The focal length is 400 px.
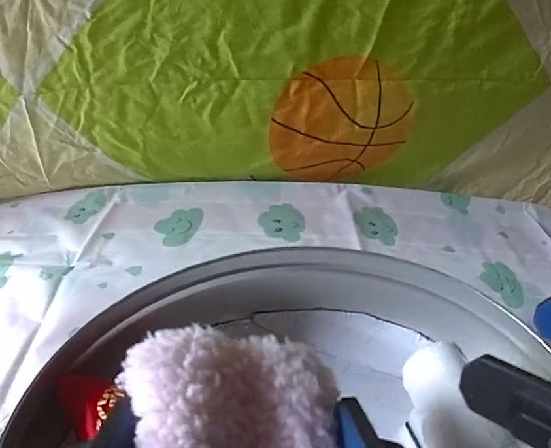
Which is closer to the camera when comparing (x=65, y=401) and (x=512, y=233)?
(x=65, y=401)

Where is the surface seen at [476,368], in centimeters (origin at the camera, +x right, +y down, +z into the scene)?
(6.3, 4.1, 10.6)

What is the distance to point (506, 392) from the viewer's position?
0.312ft

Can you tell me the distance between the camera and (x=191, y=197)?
0.41 meters

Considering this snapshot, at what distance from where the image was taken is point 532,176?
44.5cm

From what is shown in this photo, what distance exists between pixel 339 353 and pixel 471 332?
3.19 inches

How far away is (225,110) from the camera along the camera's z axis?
374 mm

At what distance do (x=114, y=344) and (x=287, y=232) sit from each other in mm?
209

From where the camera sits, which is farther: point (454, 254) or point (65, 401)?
point (454, 254)

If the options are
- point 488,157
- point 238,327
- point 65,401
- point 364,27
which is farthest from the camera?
point 488,157

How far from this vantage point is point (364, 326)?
239 mm

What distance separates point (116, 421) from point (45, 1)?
0.38 metres

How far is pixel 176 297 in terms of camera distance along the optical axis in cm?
21.0

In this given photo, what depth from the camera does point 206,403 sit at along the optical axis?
94 millimetres

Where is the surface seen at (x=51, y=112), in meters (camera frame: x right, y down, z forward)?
(-0.222, -0.125, 0.353)

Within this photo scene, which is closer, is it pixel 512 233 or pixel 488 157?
pixel 512 233

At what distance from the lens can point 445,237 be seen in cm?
37.3

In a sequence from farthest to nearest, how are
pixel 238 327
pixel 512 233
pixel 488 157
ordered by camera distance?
pixel 488 157
pixel 512 233
pixel 238 327

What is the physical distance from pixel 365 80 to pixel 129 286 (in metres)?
0.28

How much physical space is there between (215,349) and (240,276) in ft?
0.38

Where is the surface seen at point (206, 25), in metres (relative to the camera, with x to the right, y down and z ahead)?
(-0.056, -0.180, 0.323)

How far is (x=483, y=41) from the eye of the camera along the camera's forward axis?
1.090 feet

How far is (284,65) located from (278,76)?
0.01 m
